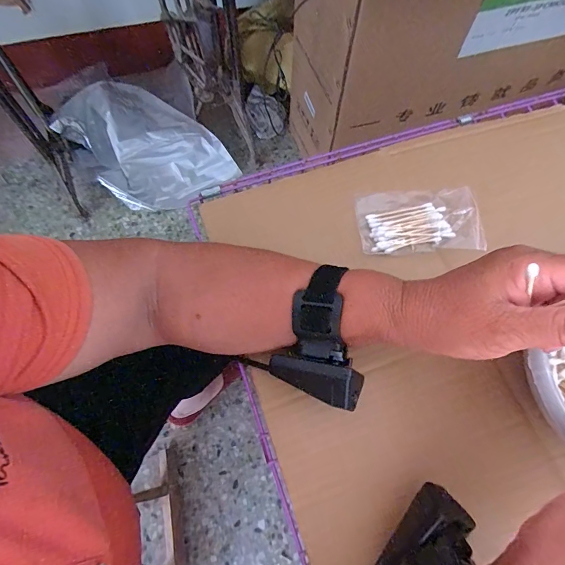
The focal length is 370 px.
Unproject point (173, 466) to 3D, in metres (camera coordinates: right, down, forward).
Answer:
(-0.232, 0.392, 0.804)

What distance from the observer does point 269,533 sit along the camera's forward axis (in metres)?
0.769

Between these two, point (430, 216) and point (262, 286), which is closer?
point (262, 286)

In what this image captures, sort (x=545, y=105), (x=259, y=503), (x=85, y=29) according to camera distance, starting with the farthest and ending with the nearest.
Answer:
(x=85, y=29) > (x=259, y=503) > (x=545, y=105)

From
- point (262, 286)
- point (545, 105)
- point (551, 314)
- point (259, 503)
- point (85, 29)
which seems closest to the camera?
point (551, 314)

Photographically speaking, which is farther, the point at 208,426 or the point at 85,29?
the point at 85,29

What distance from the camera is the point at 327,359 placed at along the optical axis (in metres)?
0.283

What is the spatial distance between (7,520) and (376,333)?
242 millimetres

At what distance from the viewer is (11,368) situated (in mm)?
223

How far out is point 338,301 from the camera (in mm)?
267

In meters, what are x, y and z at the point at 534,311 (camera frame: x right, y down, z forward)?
(0.142, 0.016, 0.210)

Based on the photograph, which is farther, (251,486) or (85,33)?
(85,33)

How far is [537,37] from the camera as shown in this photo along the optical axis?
0.775 m

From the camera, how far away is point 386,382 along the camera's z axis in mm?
325

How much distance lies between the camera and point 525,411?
0.309 m

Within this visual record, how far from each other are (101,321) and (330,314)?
167mm

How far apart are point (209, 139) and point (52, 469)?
3.059 ft

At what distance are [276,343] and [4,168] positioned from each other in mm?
1084

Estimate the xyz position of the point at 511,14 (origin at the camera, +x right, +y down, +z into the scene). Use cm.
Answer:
(43.9, -51.3, 70.4)

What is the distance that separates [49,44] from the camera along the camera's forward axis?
3.273 ft

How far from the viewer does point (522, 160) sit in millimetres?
410

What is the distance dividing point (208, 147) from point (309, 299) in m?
0.872

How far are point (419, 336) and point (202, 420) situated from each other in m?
0.705
